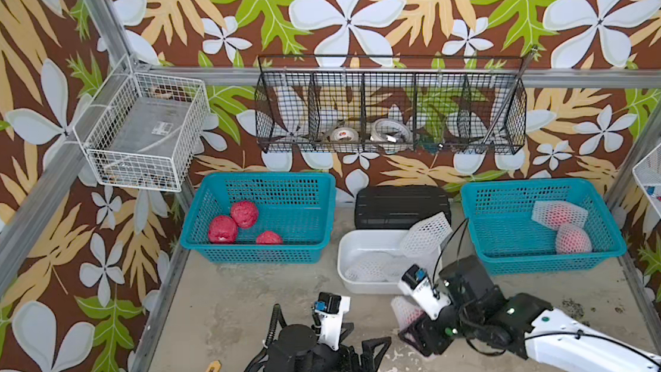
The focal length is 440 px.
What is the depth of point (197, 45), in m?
0.909
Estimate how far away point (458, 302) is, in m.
0.667
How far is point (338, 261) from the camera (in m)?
1.029
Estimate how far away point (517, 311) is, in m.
0.609
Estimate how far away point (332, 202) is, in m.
1.115
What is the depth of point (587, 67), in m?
0.952
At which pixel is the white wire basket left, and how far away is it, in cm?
(137, 129), 87.1 cm
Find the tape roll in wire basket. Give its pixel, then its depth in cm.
(343, 133), 97.9 cm
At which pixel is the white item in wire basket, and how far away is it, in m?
(386, 129), 1.012 m
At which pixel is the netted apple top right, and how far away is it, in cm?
(557, 214), 113.3 cm
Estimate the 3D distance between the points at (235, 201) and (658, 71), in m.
1.074
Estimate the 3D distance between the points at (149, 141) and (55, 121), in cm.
15.2
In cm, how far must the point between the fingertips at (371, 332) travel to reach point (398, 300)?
8.1
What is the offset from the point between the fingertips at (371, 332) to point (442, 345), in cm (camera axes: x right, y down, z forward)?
12.2, 0.7, -7.6
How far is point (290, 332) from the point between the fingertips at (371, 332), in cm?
20.7
